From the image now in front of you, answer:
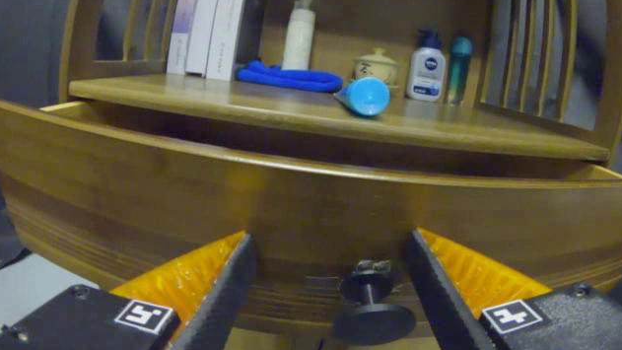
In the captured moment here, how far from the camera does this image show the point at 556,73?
1.039ft

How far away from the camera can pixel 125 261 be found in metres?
0.17

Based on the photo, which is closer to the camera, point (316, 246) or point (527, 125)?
point (316, 246)

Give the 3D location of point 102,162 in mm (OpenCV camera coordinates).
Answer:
(-112, -1, 143)

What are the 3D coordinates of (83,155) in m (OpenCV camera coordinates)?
(-0.126, -0.004, 0.142)

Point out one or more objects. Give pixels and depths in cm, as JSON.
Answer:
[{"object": "countertop", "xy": [248, 105], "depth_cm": 22.7}, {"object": "drawer", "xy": [327, 216], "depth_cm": 14.9}]

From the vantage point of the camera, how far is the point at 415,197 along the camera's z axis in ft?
0.47

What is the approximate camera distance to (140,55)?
0.32m

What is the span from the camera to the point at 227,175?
0.14 metres

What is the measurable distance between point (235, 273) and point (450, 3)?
0.61 meters

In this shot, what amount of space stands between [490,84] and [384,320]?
1.798ft

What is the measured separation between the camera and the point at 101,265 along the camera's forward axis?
0.17 metres

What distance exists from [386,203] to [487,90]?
0.51 meters

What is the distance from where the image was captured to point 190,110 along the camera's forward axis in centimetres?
21.0

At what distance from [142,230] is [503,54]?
0.59m

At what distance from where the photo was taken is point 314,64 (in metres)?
0.53

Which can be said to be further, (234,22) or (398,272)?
(234,22)

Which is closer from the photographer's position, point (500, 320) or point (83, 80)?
point (500, 320)
